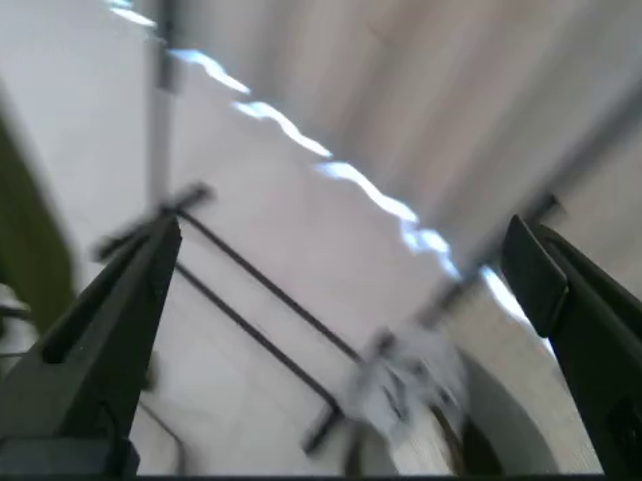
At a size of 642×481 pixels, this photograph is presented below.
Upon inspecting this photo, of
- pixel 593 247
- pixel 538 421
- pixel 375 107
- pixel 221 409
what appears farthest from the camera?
pixel 375 107

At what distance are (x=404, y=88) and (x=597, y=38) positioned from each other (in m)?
0.518

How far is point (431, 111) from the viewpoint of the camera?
1336mm

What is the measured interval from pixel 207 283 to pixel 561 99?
3.412 feet

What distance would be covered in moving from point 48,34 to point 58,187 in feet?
2.566

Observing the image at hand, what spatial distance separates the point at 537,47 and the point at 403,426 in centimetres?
96.7

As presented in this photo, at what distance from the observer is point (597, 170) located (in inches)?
45.09

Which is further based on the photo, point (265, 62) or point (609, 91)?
point (265, 62)

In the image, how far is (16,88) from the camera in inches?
54.80

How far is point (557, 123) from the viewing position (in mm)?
1135

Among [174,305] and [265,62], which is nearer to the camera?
[174,305]

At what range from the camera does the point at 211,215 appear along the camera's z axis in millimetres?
1334

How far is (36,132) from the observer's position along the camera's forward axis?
4.293 ft

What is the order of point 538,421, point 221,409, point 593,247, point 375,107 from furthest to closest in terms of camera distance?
point 375,107 → point 593,247 → point 221,409 → point 538,421

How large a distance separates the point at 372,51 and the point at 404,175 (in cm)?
42.2

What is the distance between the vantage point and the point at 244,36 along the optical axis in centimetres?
160.1

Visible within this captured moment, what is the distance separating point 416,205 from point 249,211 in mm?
592

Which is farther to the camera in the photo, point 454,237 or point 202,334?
point 454,237

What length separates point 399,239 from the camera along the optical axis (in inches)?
59.99

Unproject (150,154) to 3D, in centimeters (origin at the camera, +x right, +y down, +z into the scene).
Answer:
(-55.4, -27.9, 138.6)

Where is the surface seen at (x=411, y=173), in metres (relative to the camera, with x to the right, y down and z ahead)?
(0.308, -0.231, 1.497)

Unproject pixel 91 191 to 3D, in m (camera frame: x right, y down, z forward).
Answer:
(-0.674, -0.143, 1.245)

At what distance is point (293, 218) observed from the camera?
1.434 metres
